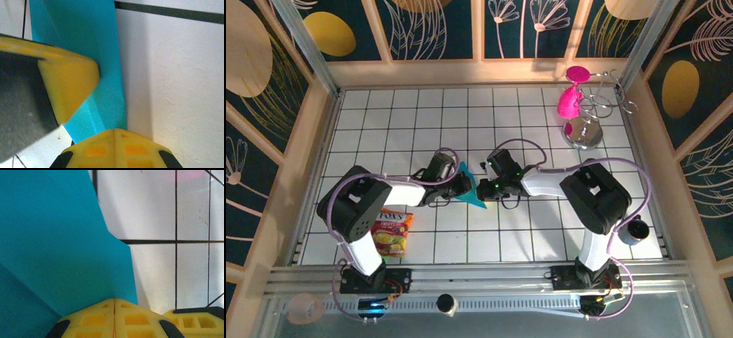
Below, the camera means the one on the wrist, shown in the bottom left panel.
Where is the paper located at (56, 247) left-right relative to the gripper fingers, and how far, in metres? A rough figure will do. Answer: 0.03m to the left
